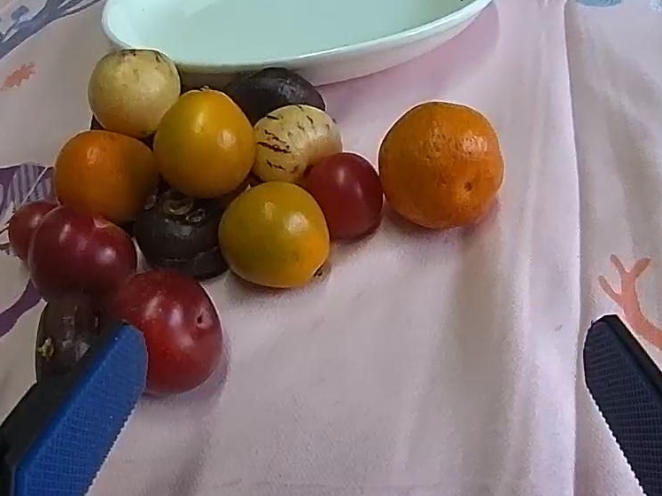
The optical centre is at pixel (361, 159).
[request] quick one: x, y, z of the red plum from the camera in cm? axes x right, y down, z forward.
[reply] [-5.7, 4.9, 14.4]
